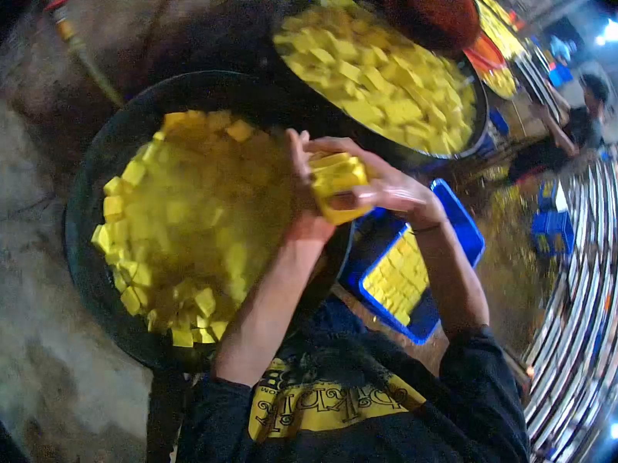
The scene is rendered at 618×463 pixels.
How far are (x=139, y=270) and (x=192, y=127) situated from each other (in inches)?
13.79

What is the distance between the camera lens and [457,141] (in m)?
0.423

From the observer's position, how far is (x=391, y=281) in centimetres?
80.4

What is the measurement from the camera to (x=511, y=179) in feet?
5.570

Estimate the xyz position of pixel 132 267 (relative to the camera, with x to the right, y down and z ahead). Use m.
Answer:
(-0.399, 0.080, 0.424)

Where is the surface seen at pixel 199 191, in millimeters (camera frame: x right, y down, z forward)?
(-247, -90, 491)

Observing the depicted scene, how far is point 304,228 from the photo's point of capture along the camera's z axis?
0.272m

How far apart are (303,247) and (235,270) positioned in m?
0.258

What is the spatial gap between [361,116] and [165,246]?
488mm

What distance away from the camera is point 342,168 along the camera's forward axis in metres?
0.250

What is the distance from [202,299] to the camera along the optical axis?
1.449 ft

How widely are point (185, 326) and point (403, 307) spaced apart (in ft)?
2.354

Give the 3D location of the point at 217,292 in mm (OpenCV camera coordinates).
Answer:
(-193, 129, 464)

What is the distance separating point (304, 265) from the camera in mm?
285

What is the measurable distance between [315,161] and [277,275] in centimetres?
13.7

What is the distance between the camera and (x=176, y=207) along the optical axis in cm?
48.0

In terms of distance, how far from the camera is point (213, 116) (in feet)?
1.592
